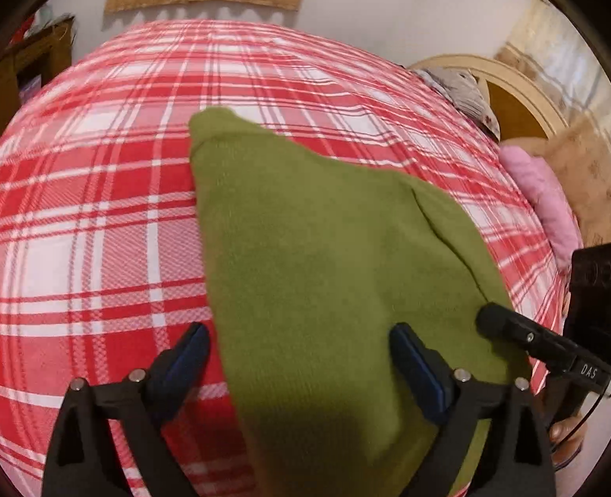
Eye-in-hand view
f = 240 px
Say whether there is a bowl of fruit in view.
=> No, there isn't.
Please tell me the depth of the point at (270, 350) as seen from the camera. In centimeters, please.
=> The point at (270, 350) sits 8.9 centimeters from the camera.
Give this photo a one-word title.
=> Laundry
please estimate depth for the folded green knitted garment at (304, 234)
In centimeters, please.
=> The folded green knitted garment at (304, 234) is at a depth of 11.8 centimeters.
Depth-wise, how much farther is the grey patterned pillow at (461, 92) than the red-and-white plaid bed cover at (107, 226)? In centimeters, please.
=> The distance from the camera to the grey patterned pillow at (461, 92) exceeds that to the red-and-white plaid bed cover at (107, 226) by 75.6 centimeters.
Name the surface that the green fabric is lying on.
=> A bed with a plaid cover
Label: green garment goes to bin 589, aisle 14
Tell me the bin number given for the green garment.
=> Bin 589
